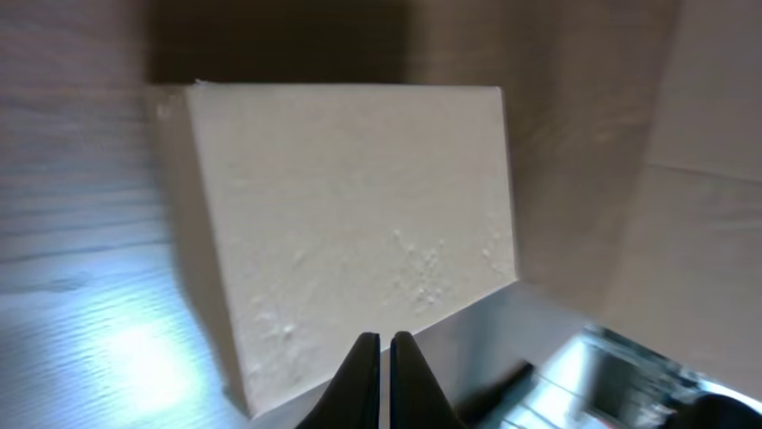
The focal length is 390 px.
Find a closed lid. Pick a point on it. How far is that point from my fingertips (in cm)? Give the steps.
Where the fingertips would meet: at (379, 352), depth ≈ 9.5 cm
Closed lid: at (347, 227), depth ≈ 19.9 cm
Ahead = object depth - fingertip depth = 19.9 - 9.5 = 10.4 cm
Right of the fingertips ≈ -1.7 cm
Down from the fingertips ≈ -2.8 cm
Straight-line distance = √(ahead² + right² + down²) = √(10.4² + (-1.7)² + (-2.8)²) = 10.9 cm
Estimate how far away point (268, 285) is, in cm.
17.2
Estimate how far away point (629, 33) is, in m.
0.582
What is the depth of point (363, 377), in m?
0.071
